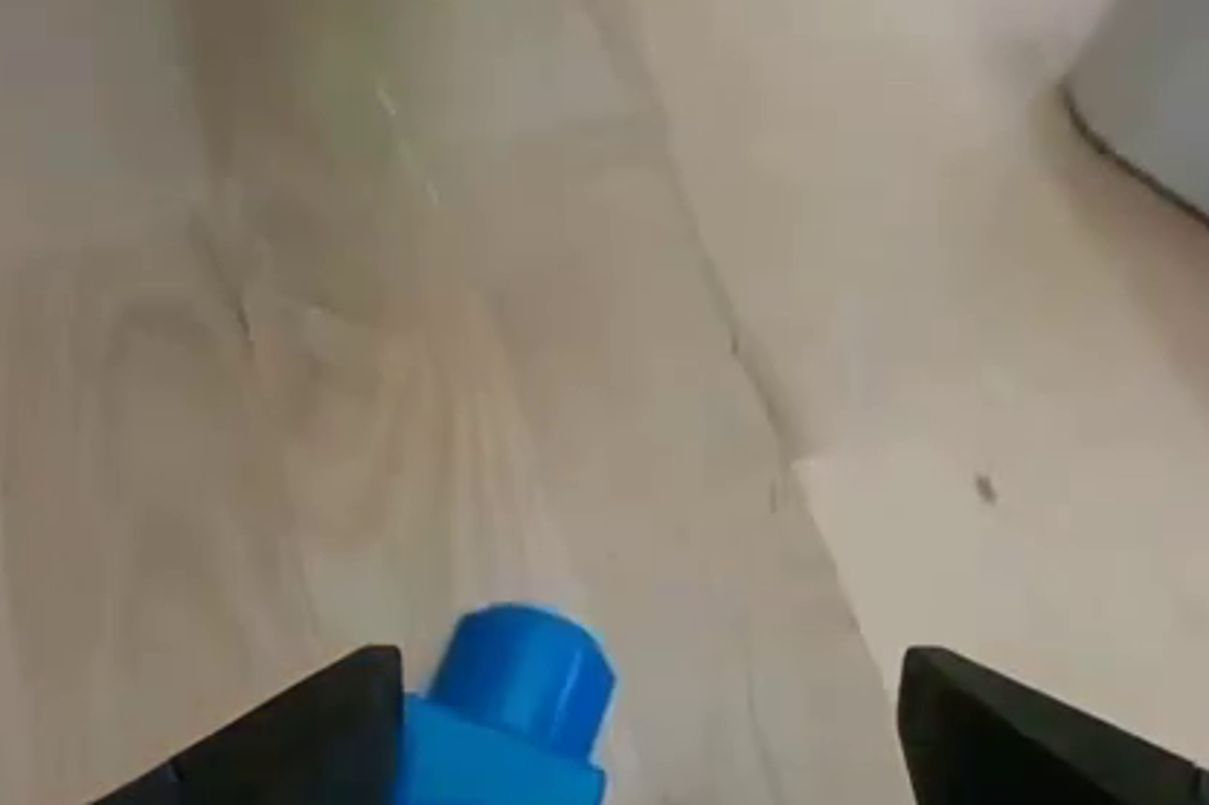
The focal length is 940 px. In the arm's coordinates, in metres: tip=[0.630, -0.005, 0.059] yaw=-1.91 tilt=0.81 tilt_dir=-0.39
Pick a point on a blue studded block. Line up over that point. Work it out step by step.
Blue studded block: pixel (495, 774)
Spot straight below the gripper: (607, 767)
Offset right in the picture ≈ -0.019 m
Offset up in the picture ≈ -0.008 m
Picture right, in the arm's axes = (cos(yaw), sin(yaw)) = (cos(-1.91), sin(-1.91)) = (-0.333, -0.943)
Picture up, in the arm's axes = (-sin(yaw), cos(yaw)) = (0.943, -0.333)
Move = offset right × picture right + offset up × picture up = -0.019 × (-0.333, -0.943) + (-0.008) × (0.943, -0.333) = (-0.001, 0.021) m
New position = tip + move = (0.630, -0.005) + (-0.001, 0.021) = (0.629, 0.016) m
Length of the move = √((-0.001)² + 0.021²) = 0.021 m
Lined up before the move (within 0.02 m)? 0.021 ≥ 0.02, so no
